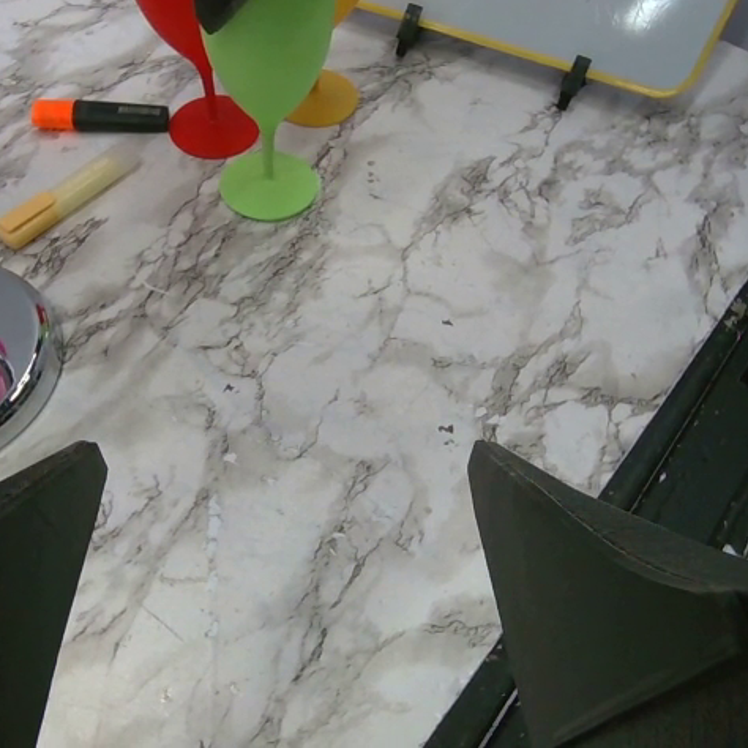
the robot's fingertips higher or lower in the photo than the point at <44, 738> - Higher.
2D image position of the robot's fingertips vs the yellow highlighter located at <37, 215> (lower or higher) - Lower.
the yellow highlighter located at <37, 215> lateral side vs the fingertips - Left.
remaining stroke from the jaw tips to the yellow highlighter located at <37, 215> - 28.4 centimeters.
